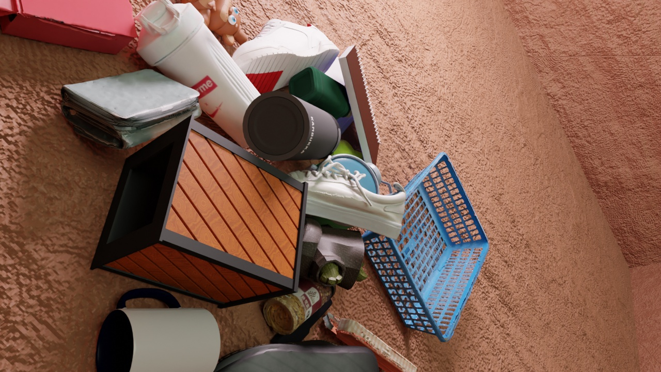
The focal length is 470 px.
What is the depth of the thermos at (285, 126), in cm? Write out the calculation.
Opposite edges: (242, 127), (340, 127)
Real span across the view: about 13.8 cm
Span in the image = 340 - 242 = 98 px
Distance = focal length * real span / span in the image = 470 * 13.8 / 98 = 66.2 cm
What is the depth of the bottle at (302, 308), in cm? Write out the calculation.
Opposite edges: (276, 333), (329, 285)
Real span across the view: about 10.2 cm
Span in the image = sqrt((329 - 276)^2 + (333 - 285)^2) = 72 px
Distance = focal length * real span / span in the image = 470 * 10.2 / 72 = 66.6 cm
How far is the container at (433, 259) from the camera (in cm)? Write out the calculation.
Opposite edges: (440, 153), (446, 341)
Real span across the view: about 38.7 cm
Span in the image = sqrt((446 - 440)^2 + (341 - 153)^2) = 188 px
Distance = focal length * real span / span in the image = 470 * 38.7 / 188 = 96.8 cm
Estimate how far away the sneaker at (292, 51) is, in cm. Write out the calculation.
Opposite edges: (253, 85), (317, 28)
Real span across the view: about 14.4 cm
Span in the image = sqrt((317 - 253)^2 + (85 - 28)^2) = 86 px
Distance = focal length * real span / span in the image = 470 * 14.4 / 86 = 78.7 cm
